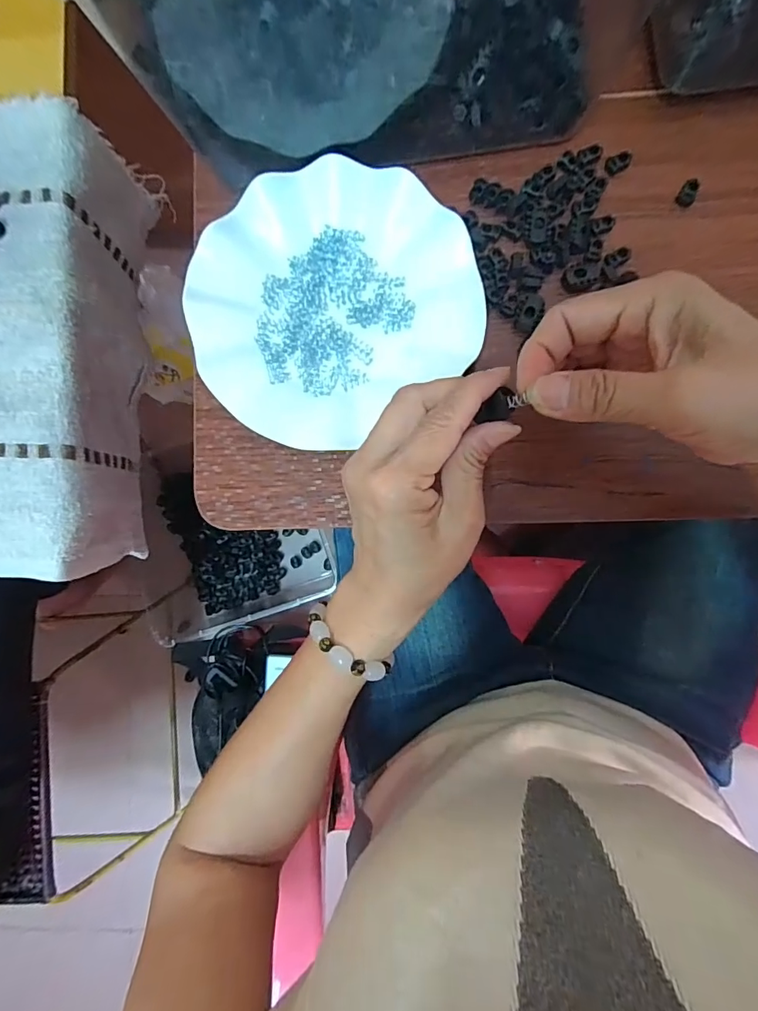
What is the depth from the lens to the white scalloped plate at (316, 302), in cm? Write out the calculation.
Edge pixels: (181, 302), (486, 302)
Real size parallel to the image plane ≈ 20.1 cm
Apparent size = 486 - 181 = 305 px
Focal length ≈ 460 px
Depth = focal length * real size / apparent size = 460 * 20.1 / 305 = 30.3 cm
